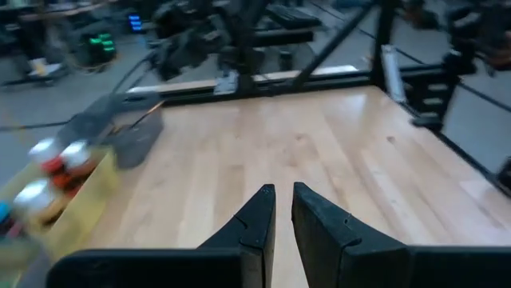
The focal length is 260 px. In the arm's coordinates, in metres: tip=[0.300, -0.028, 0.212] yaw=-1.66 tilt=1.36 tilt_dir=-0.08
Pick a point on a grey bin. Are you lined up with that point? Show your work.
Grey bin: at (132, 137)
Going straight down, the gripper lands: below the picture
Error right in the picture: about -0.251 m
Error up in the picture: about 0.323 m
Picture right, in the arm's axes = (cos(yaw), sin(yaw)) = (cos(-1.66), sin(-1.66)) = (-0.089, -0.996)
Picture up, in the arm's axes = (-sin(yaw), cos(yaw)) = (0.996, -0.089)
Move = error right * picture right + error up * picture up = -0.251 * (-0.089, -0.996) + 0.323 * (0.996, -0.089) = (0.344, 0.221) m
New position = tip + move = (0.300, -0.028) + (0.344, 0.221) = (0.644, 0.193) m
Length of the move = sqrt(0.344^2 + 0.221^2) = 0.409 m
Lined up (within 0.02 m)? 0.409 >= 0.02, so no
